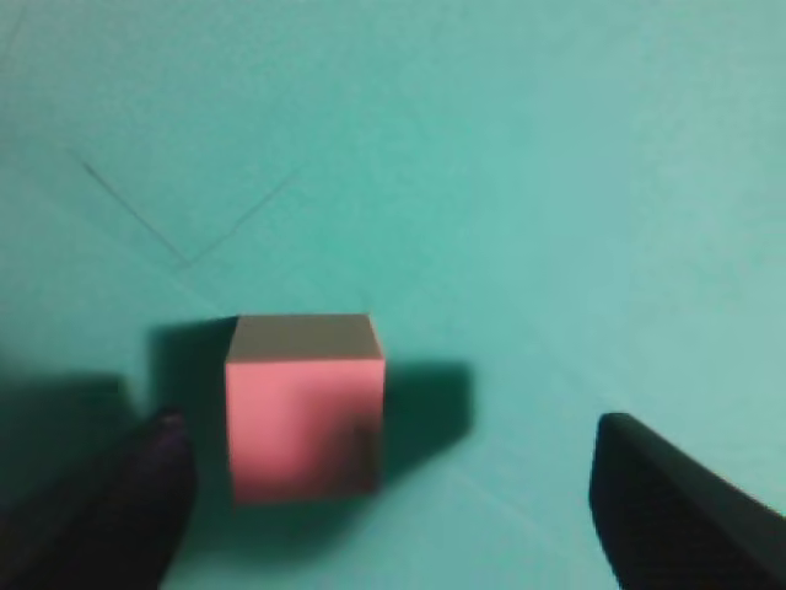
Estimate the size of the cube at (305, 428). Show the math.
Physical size ≈ 4.1 cm
Endpoints: (305, 315), (305, 499)
Apparent size = 499 − 315 = 184 px
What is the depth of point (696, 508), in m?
0.083
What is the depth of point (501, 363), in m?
0.158
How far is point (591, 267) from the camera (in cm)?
15.4
